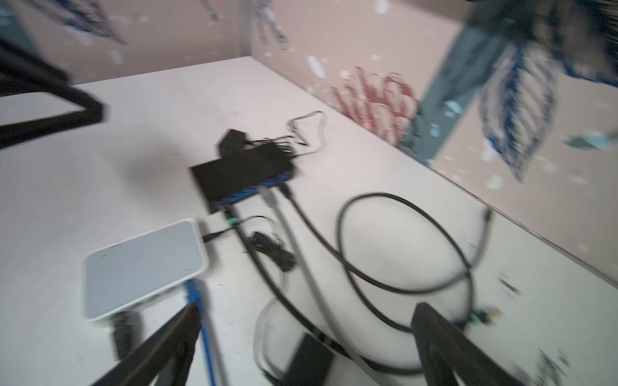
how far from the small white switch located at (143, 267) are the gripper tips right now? 20.7 centimeters
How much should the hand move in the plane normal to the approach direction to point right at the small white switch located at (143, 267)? left: 16.3 centimeters and down: 7.6 centimeters
